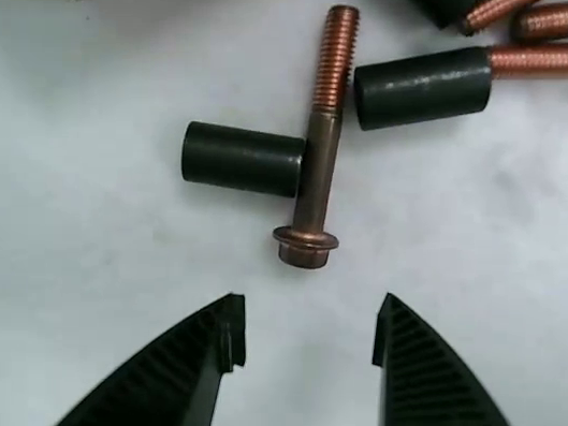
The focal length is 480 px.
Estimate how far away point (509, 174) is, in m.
0.153
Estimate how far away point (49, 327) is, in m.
0.179
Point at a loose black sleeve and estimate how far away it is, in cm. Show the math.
Location: (243, 158)
Edge pixels: (181, 149), (299, 168)
Size in the image = sqrt((299 - 181)**2 + (168 - 149)**2) = 120 px
True size ~ 3.4 cm
Depth = focal length * true size / size in the image = 480 * 3.4 / 120 = 13.6 cm
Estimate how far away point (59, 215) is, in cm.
16.6
